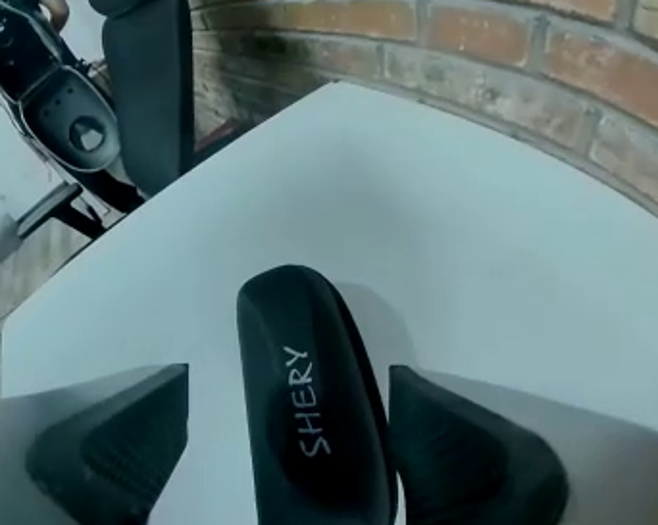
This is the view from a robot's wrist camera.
Input: camera to pixel (264, 143) distance pls
(in centimetres) Answer in JSON.
Output: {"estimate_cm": 33.7}
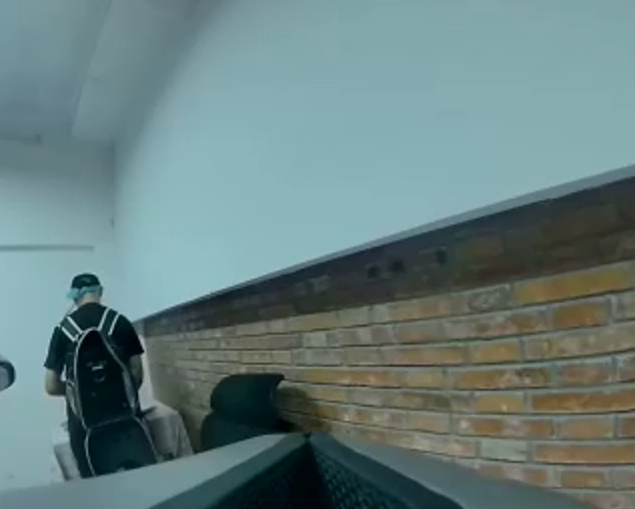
Input: camera to pixel (345, 111) distance pls
(in centimetres) Answer in JSON.
Output: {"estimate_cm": 71.7}
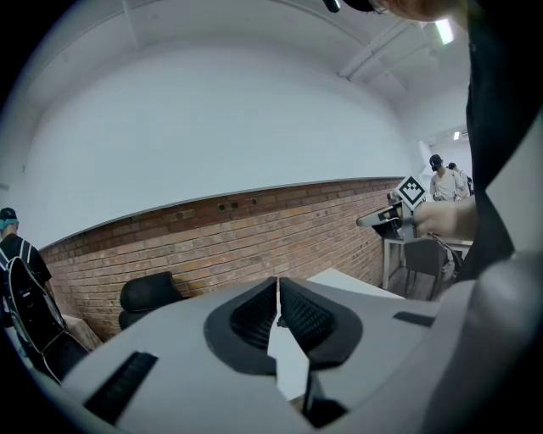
Input: camera to the table at (339, 280) distance pls
(in centimetres) Answer in JSON.
Output: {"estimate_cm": 78.0}
